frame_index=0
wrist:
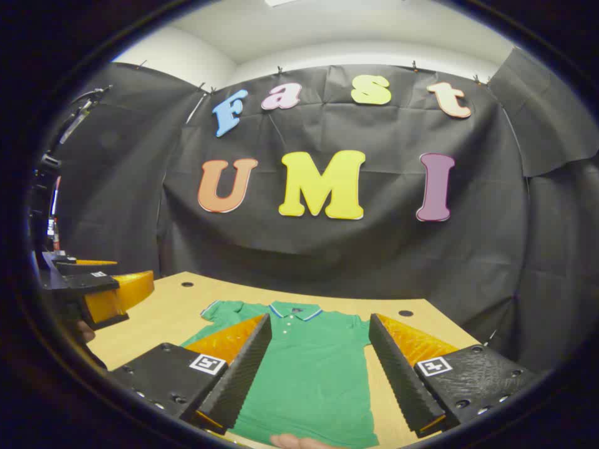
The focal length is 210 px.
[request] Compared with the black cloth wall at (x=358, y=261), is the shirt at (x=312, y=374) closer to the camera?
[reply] yes
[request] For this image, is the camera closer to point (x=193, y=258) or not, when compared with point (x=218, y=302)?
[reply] no
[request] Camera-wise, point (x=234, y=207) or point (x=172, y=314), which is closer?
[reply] point (x=172, y=314)
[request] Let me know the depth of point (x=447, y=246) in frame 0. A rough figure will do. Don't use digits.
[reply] six hundred millimetres
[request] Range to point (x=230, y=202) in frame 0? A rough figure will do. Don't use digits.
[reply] eight hundred sixty-three millimetres
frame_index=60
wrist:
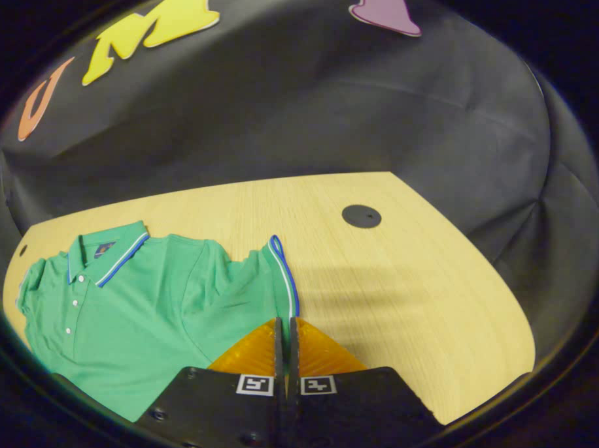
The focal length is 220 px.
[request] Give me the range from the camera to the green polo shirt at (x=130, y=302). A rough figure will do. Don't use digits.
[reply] one hundred thirty-seven millimetres
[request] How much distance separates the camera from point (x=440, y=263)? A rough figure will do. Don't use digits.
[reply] one hundred ninety-three millimetres
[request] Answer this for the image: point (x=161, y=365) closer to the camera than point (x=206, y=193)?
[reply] yes
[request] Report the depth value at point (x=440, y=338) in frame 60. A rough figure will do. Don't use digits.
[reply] one hundred twenty-four millimetres
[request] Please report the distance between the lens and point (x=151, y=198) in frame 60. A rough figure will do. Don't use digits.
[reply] three hundred thirty-four millimetres
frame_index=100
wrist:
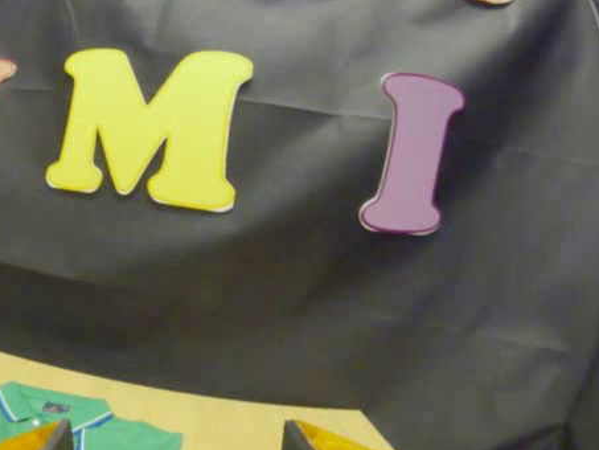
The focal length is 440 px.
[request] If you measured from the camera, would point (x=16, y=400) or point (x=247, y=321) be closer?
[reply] point (x=16, y=400)
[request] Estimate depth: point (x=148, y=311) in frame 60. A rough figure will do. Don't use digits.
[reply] one hundred thirty-three millimetres
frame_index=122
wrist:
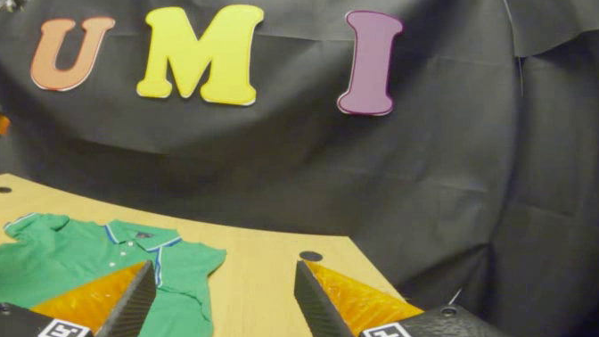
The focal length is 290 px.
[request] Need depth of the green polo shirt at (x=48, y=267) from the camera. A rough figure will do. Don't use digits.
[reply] three hundred eight millimetres
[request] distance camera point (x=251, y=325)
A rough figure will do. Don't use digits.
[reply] three hundred fifty-seven millimetres
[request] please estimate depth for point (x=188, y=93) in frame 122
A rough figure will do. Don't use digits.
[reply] six hundred seventy-eight millimetres
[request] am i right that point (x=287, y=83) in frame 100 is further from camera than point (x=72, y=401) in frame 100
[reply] yes
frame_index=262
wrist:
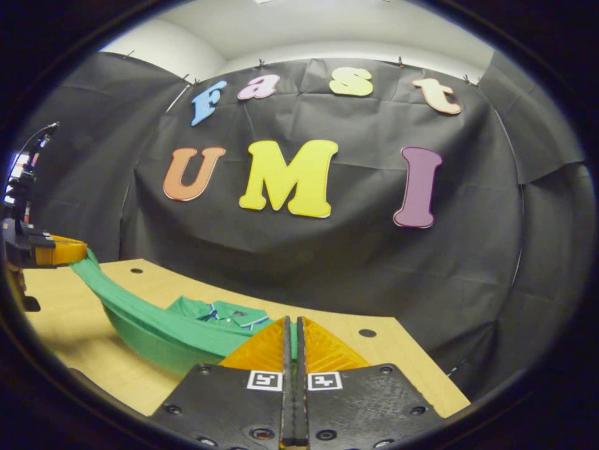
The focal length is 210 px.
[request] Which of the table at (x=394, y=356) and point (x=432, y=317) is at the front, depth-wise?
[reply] the table at (x=394, y=356)
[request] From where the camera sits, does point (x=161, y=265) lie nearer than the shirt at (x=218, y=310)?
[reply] no
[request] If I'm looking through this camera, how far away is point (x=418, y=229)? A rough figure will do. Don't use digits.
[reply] five hundred sixty millimetres
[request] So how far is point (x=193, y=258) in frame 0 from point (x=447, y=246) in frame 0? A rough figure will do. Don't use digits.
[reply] one thousand one hundred sixty-one millimetres
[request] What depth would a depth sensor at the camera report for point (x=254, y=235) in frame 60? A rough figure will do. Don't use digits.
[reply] two hundred thirty-six millimetres
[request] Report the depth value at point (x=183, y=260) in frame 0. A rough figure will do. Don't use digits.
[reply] nine hundred thirteen millimetres
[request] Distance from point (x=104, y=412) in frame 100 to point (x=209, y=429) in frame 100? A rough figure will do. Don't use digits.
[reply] one hundred fifty-six millimetres
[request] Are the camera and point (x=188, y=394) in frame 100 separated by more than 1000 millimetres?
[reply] no
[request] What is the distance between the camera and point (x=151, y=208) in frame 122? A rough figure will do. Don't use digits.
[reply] seven hundred thirty-two millimetres
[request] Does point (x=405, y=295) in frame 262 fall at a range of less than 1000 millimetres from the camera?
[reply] yes
